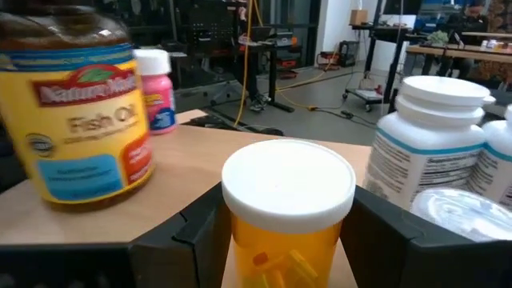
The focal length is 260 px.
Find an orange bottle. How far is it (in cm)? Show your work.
Pixel: (288, 216)
Opposite edges: (231, 213), (347, 213)
Size in the image = 347 - 231 = 116 px
True size ~ 3.4 cm
Depth = focal length * true size / size in the image = 260 * 3.4 / 116 = 7.6 cm
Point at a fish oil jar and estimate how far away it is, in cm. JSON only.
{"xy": [76, 104], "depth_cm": 12.9}
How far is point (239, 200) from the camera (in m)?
0.075
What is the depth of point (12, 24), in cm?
11.7
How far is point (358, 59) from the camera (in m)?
4.961
